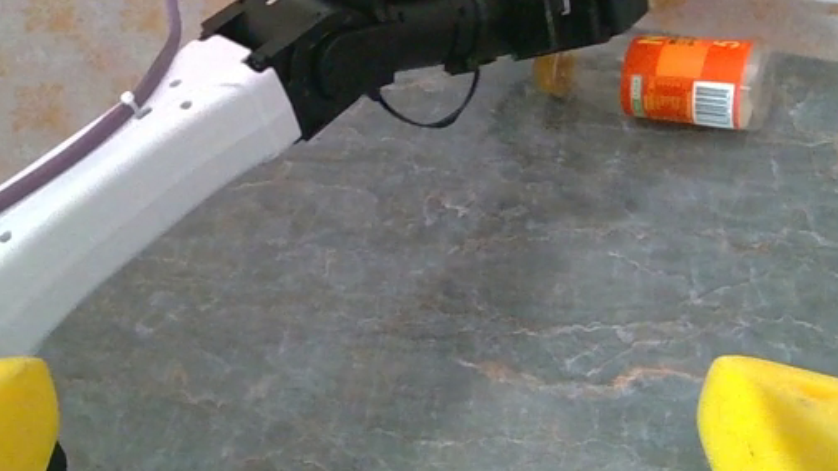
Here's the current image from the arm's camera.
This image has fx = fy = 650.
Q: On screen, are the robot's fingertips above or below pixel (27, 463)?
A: above
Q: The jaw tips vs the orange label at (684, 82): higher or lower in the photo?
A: lower
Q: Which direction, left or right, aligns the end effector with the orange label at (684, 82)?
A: right
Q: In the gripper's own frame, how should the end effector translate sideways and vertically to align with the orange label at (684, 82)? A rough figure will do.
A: 20 cm right, then 8 cm down
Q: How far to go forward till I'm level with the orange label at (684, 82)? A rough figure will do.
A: 33 cm
